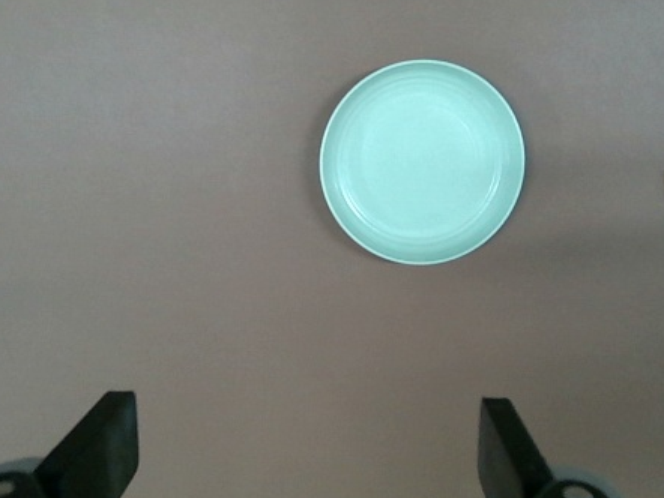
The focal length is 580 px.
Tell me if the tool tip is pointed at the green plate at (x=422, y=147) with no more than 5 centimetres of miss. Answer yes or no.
no
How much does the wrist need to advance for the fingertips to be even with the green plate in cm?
42.9 centimetres
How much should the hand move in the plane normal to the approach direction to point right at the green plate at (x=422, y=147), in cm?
right: 8.7 centimetres, then up: 8.3 centimetres
